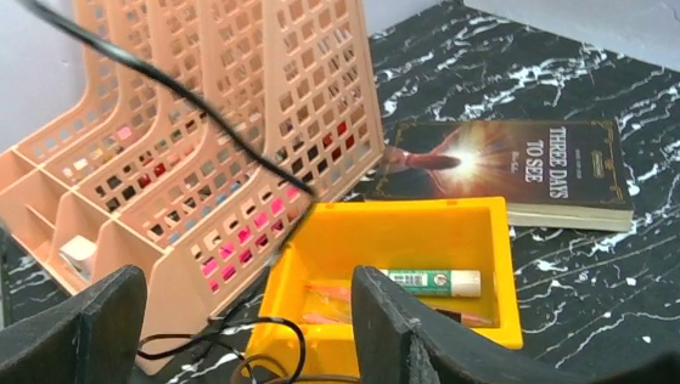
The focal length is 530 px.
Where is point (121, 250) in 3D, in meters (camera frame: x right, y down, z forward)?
(-0.188, 0.051, 0.431)

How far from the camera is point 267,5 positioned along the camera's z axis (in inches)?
15.10

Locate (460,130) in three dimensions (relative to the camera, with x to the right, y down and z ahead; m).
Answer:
(0.120, -0.062, 0.562)

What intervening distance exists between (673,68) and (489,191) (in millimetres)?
278

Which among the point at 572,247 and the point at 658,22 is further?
the point at 658,22

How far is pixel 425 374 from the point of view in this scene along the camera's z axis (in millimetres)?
82

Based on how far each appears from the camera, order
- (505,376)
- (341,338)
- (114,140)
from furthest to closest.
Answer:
(114,140), (341,338), (505,376)

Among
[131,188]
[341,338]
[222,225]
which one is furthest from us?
[131,188]

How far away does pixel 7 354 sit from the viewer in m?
0.075

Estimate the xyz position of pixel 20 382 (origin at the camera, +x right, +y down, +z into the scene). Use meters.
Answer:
(-0.045, 0.027, 0.068)

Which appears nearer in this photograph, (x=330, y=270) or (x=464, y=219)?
(x=464, y=219)

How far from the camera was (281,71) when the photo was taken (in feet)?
1.359

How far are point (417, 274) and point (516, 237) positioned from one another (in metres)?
0.097

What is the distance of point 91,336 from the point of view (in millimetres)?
97

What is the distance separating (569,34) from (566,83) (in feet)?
0.375

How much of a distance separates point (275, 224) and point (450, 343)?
0.391 m

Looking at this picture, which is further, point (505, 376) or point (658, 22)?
point (658, 22)

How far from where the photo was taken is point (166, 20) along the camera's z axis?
493 mm

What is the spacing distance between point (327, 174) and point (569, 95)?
279 millimetres

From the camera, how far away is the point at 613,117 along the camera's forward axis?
54.9 cm

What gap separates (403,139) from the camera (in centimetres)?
56.8

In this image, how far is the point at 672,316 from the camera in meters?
0.376
